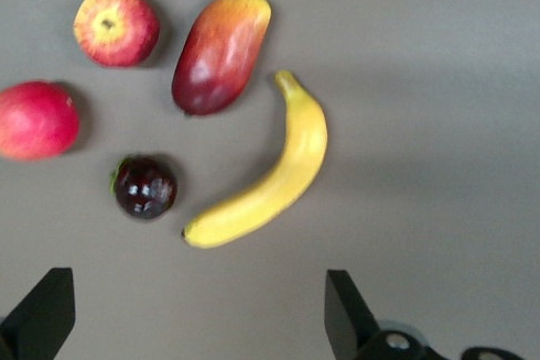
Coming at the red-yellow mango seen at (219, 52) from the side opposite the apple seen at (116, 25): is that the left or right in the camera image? right
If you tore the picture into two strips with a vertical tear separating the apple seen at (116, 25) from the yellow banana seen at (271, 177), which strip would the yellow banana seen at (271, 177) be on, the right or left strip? right
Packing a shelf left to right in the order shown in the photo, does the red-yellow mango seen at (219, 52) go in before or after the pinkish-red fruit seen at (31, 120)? after
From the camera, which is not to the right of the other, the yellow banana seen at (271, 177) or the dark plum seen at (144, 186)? the dark plum
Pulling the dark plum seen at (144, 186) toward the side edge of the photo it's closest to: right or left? left
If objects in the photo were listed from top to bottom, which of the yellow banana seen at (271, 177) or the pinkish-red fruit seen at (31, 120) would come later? the yellow banana
